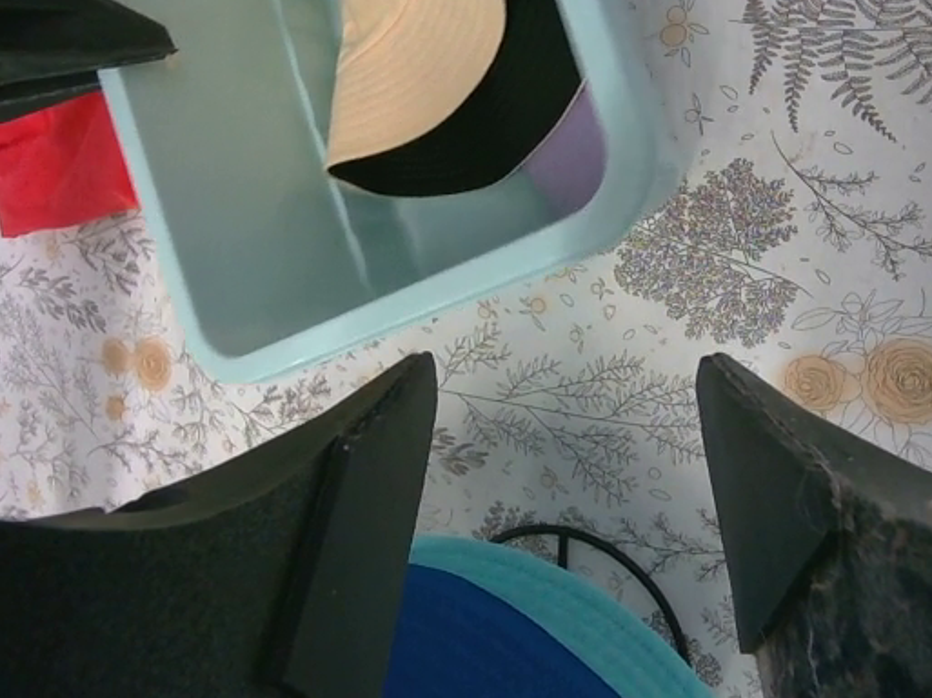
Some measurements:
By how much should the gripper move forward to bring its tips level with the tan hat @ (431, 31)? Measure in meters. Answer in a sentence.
The approach depth from the fingertips to the tan hat @ (431, 31) is about 0.196 m.

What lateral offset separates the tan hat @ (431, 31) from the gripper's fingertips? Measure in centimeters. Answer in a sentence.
For the fingers to line up with the tan hat @ (431, 31), the hand should shift 6.0 cm to the left.

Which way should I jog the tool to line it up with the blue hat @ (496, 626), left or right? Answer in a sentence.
In the photo, the blue hat @ (496, 626) is found to the left of the gripper.

